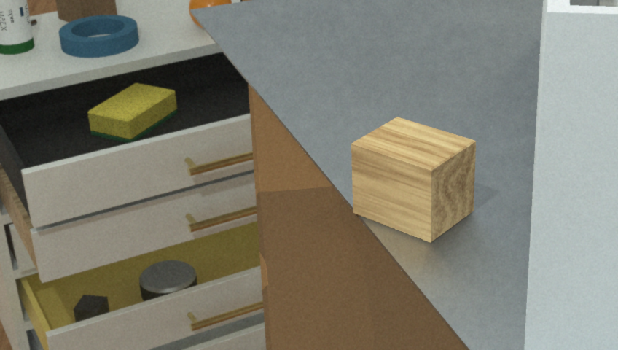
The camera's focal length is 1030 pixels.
Given the surface at (592,148) and the block at (413,178), return the one closer to the camera.
the surface at (592,148)
Say how far the block at (413,178) is from the surface at (552,169).
10 centimetres
How much depth separates the surface at (557,47) from the surface at (527,200)?
14 centimetres
Quick one: depth of the surface at (552,169)?
31 centimetres
Calculate the distance from the surface at (592,148) to the surface at (253,122).
24 centimetres
